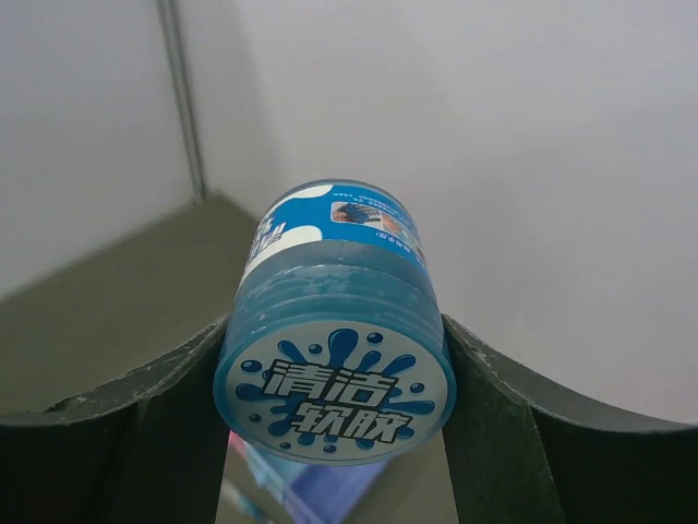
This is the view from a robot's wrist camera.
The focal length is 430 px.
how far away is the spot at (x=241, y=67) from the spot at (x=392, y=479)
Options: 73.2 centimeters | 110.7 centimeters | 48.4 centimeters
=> 73.2 centimeters
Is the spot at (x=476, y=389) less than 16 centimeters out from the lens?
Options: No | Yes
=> Yes
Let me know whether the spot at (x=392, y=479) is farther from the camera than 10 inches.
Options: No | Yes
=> Yes
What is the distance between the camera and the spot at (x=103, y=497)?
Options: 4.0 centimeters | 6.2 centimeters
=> 6.2 centimeters
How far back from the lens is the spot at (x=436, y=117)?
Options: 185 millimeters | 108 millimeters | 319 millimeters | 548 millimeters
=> 548 millimeters
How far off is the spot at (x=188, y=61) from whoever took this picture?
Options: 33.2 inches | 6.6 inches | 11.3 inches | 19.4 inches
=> 33.2 inches
